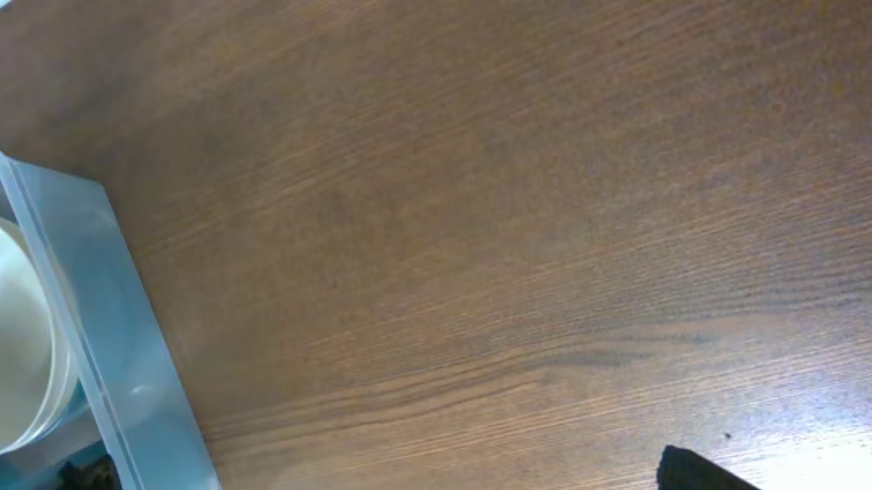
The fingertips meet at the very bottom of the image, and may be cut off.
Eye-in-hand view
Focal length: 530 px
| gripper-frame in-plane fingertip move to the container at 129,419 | left 6.3 inches; down 5.8 inches |
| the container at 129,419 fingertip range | 11.7 inches |
